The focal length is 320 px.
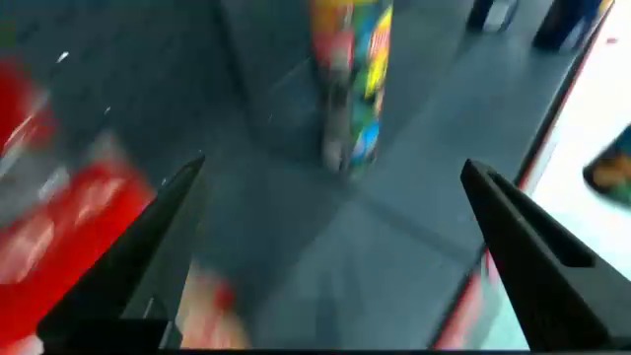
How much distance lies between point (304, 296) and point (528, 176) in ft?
0.905

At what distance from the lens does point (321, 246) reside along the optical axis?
33.1cm

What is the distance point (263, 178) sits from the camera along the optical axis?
38.9 centimetres

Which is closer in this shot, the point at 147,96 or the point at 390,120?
the point at 147,96

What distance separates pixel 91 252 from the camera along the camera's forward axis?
0.192m

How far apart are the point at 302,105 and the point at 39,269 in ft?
1.140

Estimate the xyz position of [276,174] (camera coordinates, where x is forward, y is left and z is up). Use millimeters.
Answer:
(391, 46, 12)

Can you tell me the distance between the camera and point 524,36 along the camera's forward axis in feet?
1.717

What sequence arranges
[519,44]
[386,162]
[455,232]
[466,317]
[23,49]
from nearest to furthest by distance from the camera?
[23,49]
[466,317]
[455,232]
[386,162]
[519,44]

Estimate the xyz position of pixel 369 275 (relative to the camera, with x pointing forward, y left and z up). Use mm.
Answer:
(308, -51, -87)

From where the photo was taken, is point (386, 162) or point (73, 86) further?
point (386, 162)

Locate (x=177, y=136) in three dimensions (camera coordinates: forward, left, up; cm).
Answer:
(33.1, 13.9, 4.8)

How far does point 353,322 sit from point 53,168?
0.825 feet

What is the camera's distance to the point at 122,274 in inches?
2.90

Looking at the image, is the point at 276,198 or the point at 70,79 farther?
the point at 276,198

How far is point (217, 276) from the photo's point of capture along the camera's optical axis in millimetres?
320

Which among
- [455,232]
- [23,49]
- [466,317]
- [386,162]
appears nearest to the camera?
[23,49]

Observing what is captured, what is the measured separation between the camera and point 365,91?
0.284 meters

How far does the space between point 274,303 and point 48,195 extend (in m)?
0.191

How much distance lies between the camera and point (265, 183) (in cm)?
38.3

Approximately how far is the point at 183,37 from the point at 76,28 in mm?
83

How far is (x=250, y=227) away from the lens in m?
0.350

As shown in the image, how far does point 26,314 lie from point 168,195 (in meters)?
0.141
